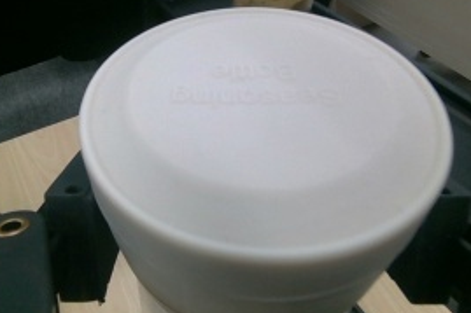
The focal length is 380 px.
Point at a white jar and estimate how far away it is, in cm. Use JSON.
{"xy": [267, 154], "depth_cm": 6.0}
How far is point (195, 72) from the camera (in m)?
0.073
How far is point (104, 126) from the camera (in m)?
0.064
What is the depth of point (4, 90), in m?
1.618
